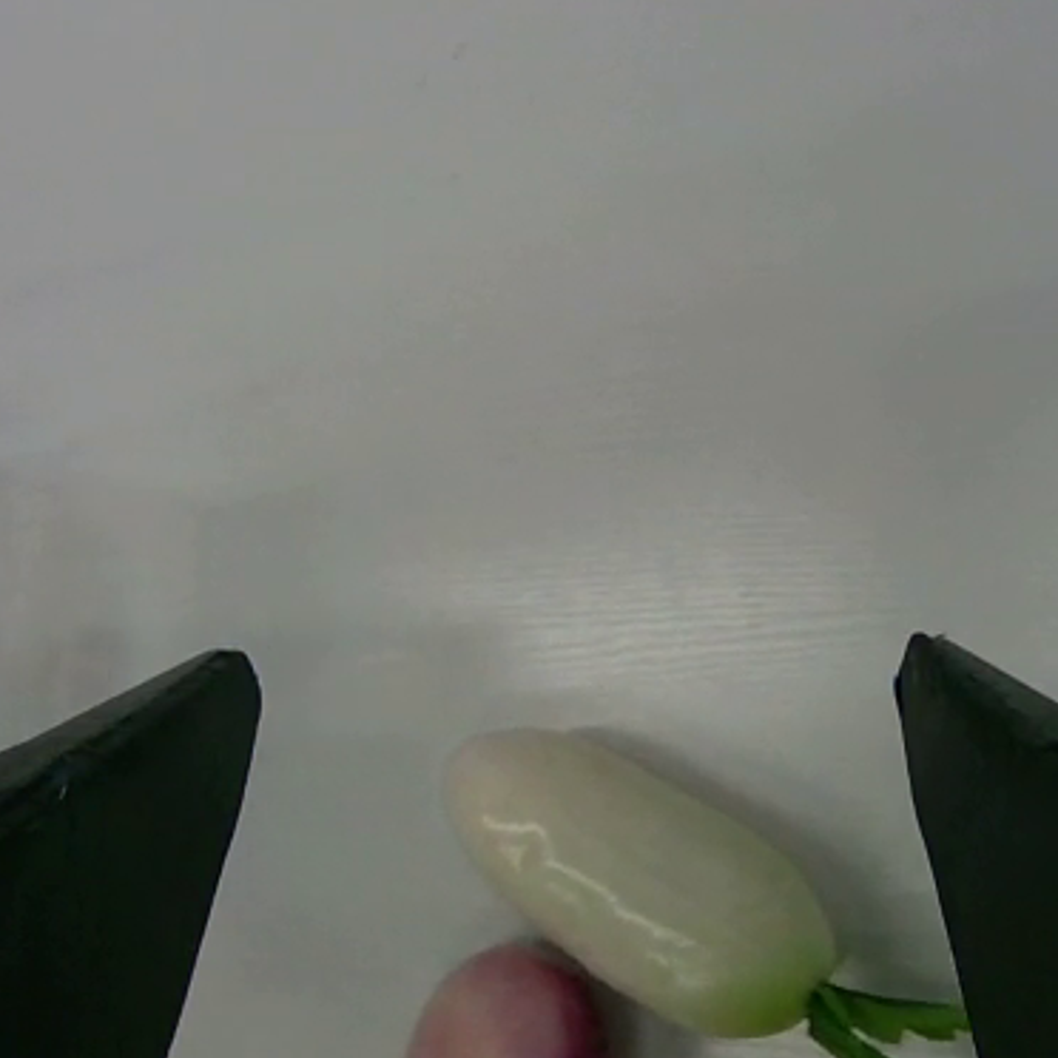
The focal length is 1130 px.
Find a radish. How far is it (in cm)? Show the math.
Position in the image: (644, 883)
Opposite edges: (679, 1023), (779, 854)
Size in the image = sqrt((779 - 679)^2 + (1023 - 854)^2) = 196 px
True size: about 5.3 cm
Depth = focal length * true size / size in the image = 1130 * 5.3 / 196 = 30.6 cm
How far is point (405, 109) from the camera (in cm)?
43.2
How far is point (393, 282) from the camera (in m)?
0.425
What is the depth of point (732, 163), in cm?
37.5
